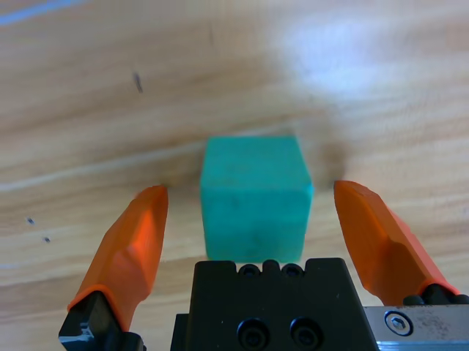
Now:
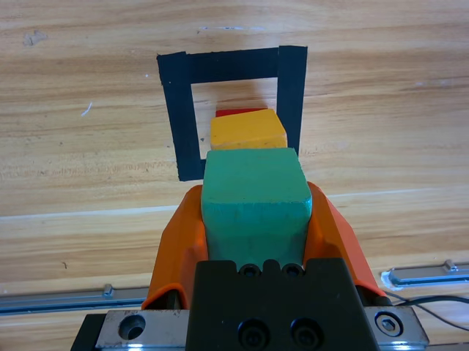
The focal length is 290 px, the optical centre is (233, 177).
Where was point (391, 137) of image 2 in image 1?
out of view
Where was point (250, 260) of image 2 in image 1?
moved
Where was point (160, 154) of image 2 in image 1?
out of view
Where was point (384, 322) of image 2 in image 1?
on the gripper
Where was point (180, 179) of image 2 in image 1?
out of view
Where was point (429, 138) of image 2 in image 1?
out of view
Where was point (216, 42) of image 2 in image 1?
out of view
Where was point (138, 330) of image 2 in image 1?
on the gripper
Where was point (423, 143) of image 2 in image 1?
out of view
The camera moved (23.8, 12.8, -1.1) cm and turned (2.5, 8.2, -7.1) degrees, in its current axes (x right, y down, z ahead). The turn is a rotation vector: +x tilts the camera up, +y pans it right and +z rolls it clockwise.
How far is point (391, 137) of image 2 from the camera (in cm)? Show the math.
In image 1: out of view, so can't triangulate
Estimated depth ≈ 23.7 cm
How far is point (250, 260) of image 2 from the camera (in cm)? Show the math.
In image 1: it moved, so can't triangulate
Estimated depth ≈ 11.8 cm
